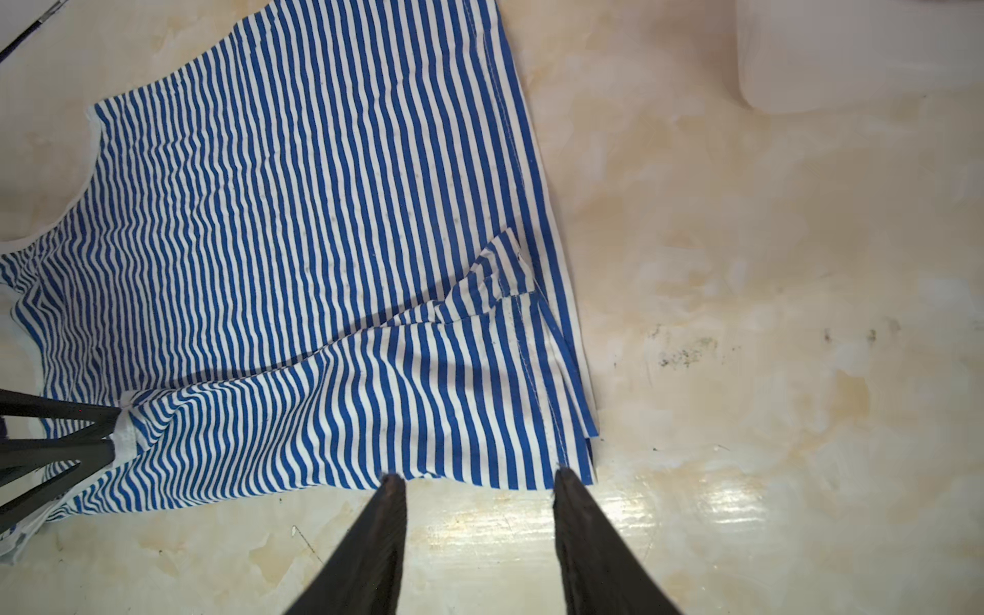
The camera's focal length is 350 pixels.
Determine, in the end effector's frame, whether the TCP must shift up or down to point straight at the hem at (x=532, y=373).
down
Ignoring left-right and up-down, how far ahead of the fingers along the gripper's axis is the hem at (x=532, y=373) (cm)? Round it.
roughly 9 centimetres
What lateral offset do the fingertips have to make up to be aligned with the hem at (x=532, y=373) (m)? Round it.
0.03 metres to the right
